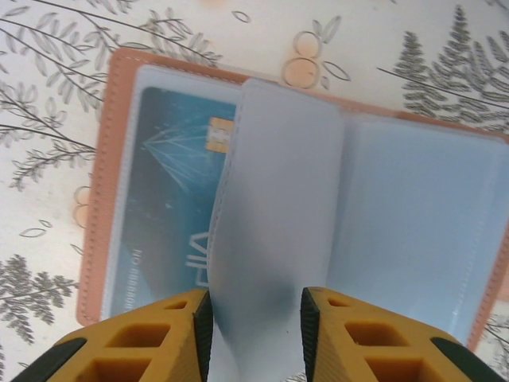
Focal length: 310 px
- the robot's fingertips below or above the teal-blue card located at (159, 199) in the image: below
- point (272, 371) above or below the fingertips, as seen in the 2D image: below
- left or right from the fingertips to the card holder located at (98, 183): left
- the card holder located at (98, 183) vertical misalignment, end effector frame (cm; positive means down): -2
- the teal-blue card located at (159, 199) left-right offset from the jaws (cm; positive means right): -3
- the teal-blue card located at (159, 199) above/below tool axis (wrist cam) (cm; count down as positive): -2
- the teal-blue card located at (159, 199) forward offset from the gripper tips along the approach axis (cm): 3
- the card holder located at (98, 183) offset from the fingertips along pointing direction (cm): 4
